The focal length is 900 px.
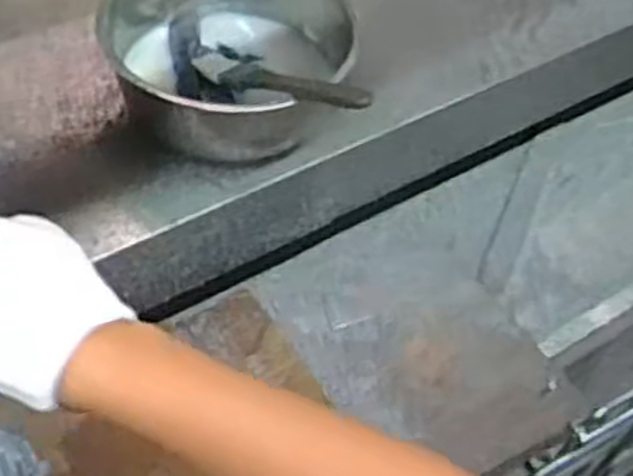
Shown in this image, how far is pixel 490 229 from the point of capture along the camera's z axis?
0.838m

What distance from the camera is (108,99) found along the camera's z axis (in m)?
0.706

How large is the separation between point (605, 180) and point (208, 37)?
42.4 centimetres

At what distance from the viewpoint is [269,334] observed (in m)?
0.640

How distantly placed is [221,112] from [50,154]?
0.139 meters

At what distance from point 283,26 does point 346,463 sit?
40.3 centimetres

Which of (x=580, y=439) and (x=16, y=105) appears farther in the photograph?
(x=16, y=105)

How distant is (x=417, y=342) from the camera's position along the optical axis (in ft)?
2.124

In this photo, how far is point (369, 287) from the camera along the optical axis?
2.234ft

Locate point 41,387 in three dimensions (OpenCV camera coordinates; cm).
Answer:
(-12.8, 7.0, 41.2)

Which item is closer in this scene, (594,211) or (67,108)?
(67,108)

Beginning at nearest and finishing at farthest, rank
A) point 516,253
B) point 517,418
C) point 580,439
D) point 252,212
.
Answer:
point 580,439, point 517,418, point 252,212, point 516,253

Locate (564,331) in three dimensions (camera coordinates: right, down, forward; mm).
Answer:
(196, 74, 729)

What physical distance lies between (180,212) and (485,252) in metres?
0.306

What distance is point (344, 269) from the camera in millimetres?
698

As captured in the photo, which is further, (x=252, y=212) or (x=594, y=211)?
(x=594, y=211)

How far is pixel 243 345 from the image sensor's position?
0.632 metres

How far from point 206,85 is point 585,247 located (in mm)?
393

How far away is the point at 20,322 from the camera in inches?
16.24

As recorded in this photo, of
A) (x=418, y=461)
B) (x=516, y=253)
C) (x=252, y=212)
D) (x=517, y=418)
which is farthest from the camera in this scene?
(x=516, y=253)

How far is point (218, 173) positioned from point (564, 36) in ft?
1.157

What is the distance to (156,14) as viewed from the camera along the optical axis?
740 mm

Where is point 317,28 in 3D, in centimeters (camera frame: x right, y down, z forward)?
(0.0, -16.2, 70.3)
